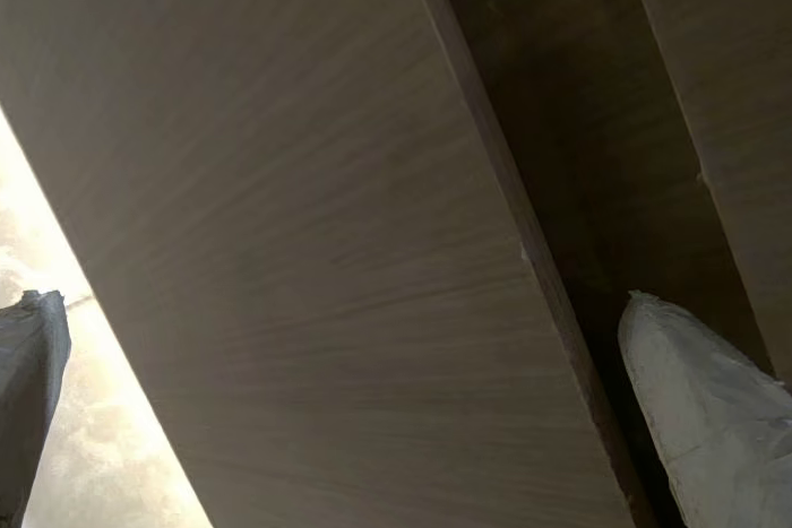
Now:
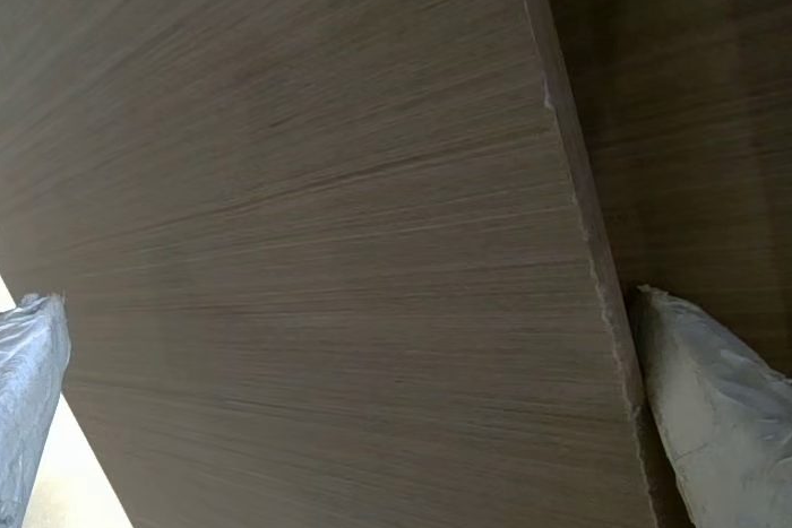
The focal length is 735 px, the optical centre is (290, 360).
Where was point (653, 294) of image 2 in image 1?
on the gripper
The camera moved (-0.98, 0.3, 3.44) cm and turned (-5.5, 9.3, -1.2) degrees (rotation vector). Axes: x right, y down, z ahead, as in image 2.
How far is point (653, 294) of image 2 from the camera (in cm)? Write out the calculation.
Same point in image 1: it moves with the camera, so can't triangulate
Depth by eye ≈ 11.8 cm
